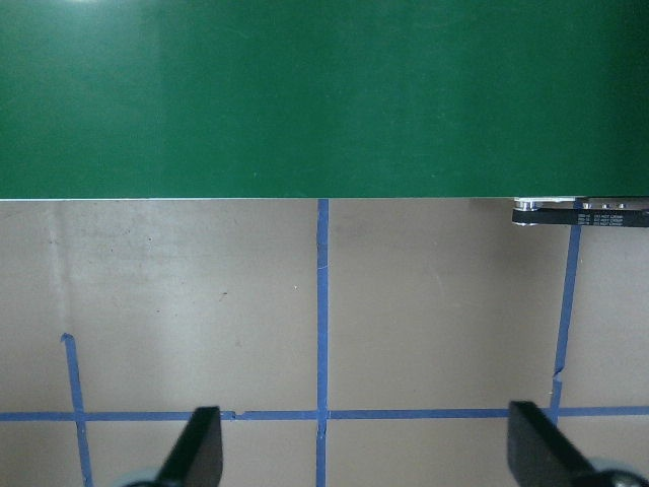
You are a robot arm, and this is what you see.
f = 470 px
Which one is more distant from the lens: the spot at (499, 168) or the spot at (317, 419)? Answer: the spot at (317, 419)
How far is the spot at (370, 401) from me, looking through this camera? A rough figure will do. Answer: roughly 48 centimeters
Tell me how far it is between the spot at (475, 331) and the spot at (77, 283). A rough figure will do. Answer: roughly 39 centimeters
Estimate how far the spot at (370, 401) lies from the spot at (15, 306) in the physical scene. A rough figure will do. Answer: roughly 36 centimeters
What's the depth to the spot at (311, 254)? A rough figure will do. Answer: roughly 44 centimeters
What is the distance between the camera and the spot at (15, 306)? A rough figure will do. Answer: roughly 45 centimeters
